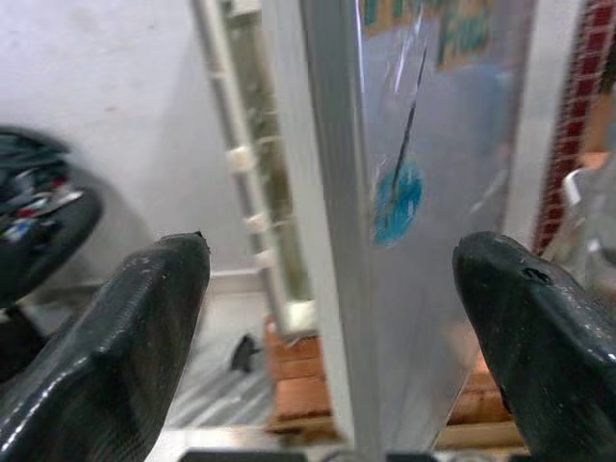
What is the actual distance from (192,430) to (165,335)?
1.013 metres

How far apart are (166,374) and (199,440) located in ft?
3.248

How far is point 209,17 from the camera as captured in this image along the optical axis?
53.3cm

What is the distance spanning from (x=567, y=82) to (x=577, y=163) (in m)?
0.215

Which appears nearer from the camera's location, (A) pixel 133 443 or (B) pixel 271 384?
(A) pixel 133 443

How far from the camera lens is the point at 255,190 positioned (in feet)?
2.197

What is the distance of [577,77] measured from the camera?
93.1 centimetres

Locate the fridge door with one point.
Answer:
(332, 241)

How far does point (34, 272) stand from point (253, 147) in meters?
0.573

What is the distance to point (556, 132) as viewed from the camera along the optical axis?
0.999 meters

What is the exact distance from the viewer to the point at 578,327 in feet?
0.199

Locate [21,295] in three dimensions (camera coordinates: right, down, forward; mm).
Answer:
(-600, 137, 815)

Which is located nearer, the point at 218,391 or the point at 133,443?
the point at 133,443

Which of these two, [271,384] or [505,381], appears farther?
[271,384]

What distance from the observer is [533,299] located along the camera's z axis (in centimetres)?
6.9

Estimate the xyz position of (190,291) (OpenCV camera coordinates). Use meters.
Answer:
(-0.027, 0.014, 0.087)

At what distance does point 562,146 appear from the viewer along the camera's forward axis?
3.317 ft

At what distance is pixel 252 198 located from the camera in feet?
2.212
